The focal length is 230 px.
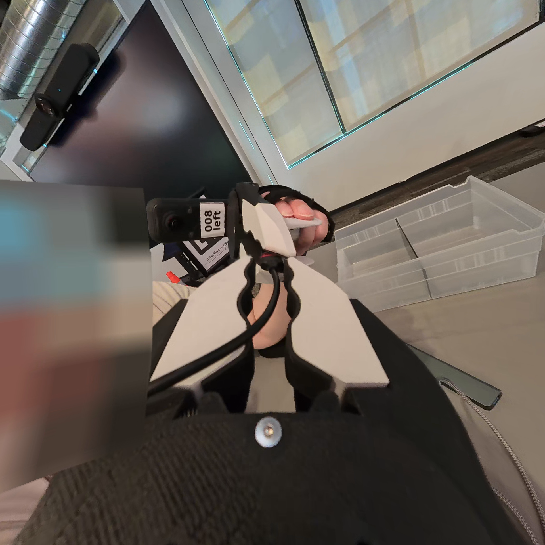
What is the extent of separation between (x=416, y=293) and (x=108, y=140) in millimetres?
1936

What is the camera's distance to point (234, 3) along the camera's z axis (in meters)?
2.077

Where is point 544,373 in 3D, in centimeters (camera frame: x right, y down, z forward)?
(30.3, 11.2, 25.4)

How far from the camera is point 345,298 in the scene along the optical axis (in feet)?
0.314

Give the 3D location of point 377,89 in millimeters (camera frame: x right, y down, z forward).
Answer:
(1004, -1758, 2194)

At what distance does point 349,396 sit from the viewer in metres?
0.062

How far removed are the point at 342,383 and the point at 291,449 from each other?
0.023 meters

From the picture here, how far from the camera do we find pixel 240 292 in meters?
0.099

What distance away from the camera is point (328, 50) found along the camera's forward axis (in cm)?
212.2

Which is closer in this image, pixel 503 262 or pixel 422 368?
pixel 422 368

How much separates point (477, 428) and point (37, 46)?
139.05 inches

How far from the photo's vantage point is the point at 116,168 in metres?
1.595

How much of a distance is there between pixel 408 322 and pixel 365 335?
1.226ft

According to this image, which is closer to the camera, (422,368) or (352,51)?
(422,368)

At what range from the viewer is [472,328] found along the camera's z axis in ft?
1.080

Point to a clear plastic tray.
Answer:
(442, 250)

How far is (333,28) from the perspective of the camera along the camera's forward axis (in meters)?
2.035

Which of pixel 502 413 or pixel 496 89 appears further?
pixel 496 89
